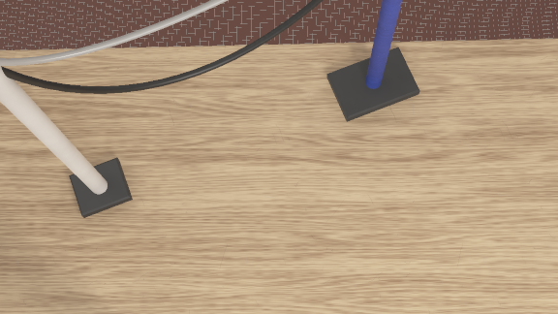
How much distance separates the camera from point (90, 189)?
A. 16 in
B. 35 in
B
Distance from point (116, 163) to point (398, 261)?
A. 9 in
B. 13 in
B
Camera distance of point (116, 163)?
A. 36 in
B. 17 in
A
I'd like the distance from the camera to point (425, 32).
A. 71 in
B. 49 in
A
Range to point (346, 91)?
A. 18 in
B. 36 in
B
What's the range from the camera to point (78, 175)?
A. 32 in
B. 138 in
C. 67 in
A
